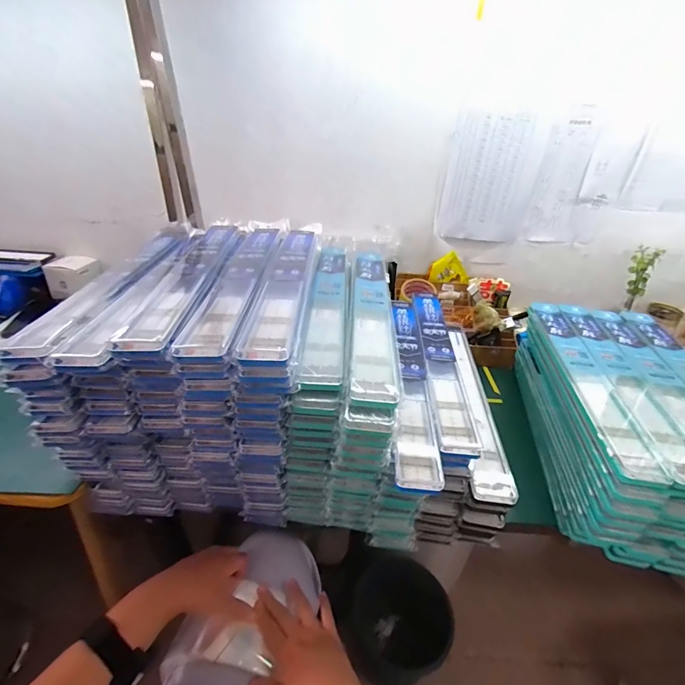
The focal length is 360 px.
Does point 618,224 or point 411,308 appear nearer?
point 411,308

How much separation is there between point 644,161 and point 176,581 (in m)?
1.17

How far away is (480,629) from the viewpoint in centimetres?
90.9

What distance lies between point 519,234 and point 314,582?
2.907ft

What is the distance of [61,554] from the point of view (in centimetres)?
89.1

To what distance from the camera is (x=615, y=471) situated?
0.44 metres

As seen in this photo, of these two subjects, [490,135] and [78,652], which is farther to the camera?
[490,135]

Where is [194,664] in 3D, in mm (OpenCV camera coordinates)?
(-180, 391, 437)

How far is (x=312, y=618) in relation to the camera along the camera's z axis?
0.46 meters

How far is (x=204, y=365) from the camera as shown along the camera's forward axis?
0.38 meters

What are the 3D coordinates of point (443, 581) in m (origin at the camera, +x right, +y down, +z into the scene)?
(0.274, 0.650, 0.977)

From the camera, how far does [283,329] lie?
44.0 centimetres

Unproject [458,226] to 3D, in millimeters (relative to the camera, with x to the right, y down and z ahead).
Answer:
(287, -287, 886)

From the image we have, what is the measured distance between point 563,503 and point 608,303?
64.0 cm

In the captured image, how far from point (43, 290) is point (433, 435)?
1.26m

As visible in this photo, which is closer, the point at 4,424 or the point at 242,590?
the point at 242,590

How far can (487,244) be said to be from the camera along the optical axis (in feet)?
3.00

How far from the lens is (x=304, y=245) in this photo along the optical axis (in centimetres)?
66.1

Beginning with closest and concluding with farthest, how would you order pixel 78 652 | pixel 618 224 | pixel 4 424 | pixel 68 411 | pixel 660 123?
pixel 78 652
pixel 68 411
pixel 4 424
pixel 660 123
pixel 618 224

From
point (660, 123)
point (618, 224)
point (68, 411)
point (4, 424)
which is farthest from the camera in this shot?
point (618, 224)

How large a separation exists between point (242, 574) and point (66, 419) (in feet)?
1.04

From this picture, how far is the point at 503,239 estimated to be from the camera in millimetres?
907

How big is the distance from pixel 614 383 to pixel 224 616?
25.73 inches
